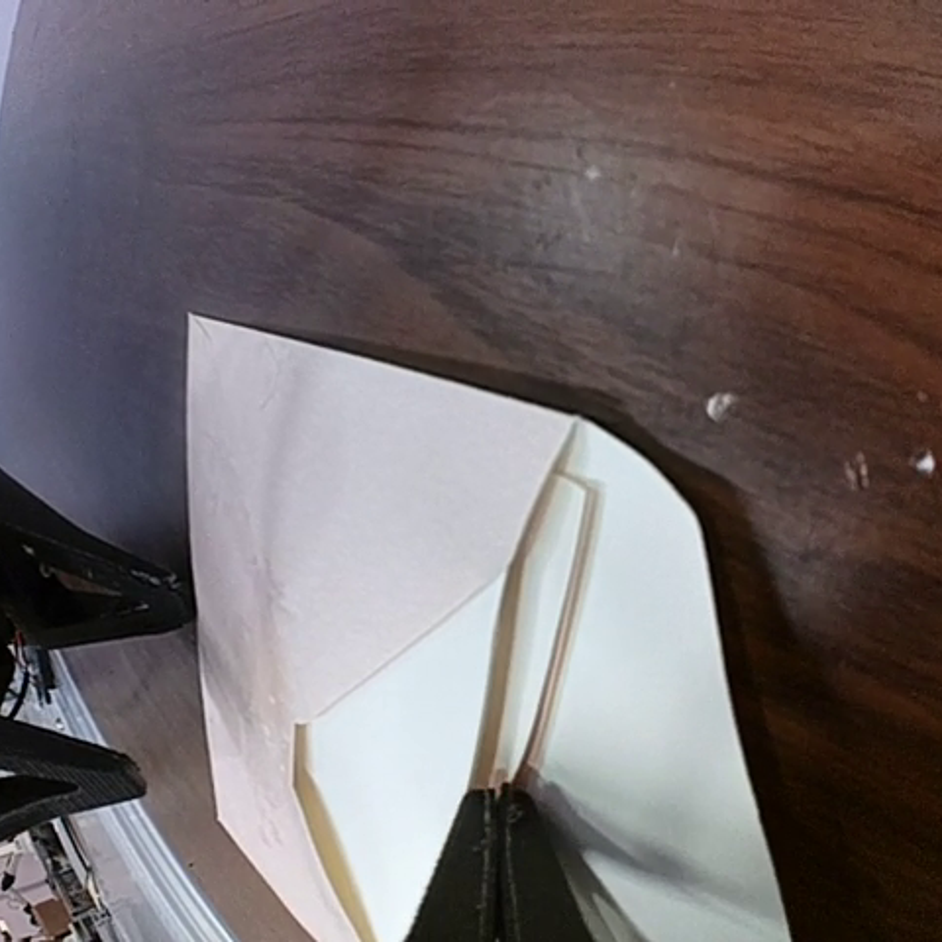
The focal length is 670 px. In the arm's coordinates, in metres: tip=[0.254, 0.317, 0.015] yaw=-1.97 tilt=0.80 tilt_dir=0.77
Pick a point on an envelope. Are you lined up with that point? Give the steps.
Envelope: pixel (452, 583)
Where the gripper would land if lowered vertically: (509, 815)
Offset right in the image ≈ -0.009 m
Offset up in the image ≈ 0.037 m
Image right, in the arm's axes = (cos(yaw), sin(yaw)) = (cos(-1.97), sin(-1.97)) = (-0.389, -0.921)
Image up, in the arm's axes = (-sin(yaw), cos(yaw)) = (0.921, -0.389)
Move = offset right · image right + offset up · image up = -0.009 · (-0.389, -0.921) + 0.037 · (0.921, -0.389) = (0.038, -0.006) m
Target = tip + move = (0.254, 0.317) + (0.038, -0.006) = (0.292, 0.311) m
Length of the move = √(0.038² + (-0.006)²) = 0.038 m
Lined up (within 0.02 m)? 0.038 ≥ 0.02, so no
